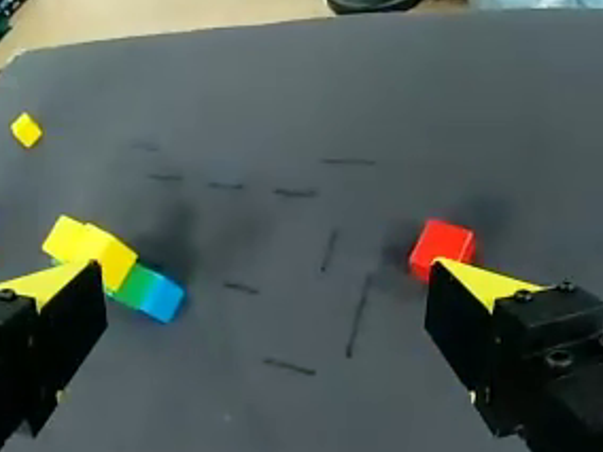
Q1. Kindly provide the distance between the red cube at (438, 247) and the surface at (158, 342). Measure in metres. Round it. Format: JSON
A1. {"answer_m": 0.21}

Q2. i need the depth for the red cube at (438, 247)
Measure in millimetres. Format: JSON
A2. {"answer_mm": 258}

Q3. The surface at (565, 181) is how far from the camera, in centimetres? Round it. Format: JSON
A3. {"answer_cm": 27}

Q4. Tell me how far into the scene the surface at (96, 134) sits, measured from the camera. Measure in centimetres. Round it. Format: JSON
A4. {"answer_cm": 49}

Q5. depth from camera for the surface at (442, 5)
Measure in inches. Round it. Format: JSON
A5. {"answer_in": 53}

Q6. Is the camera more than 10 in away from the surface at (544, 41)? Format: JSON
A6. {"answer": true}

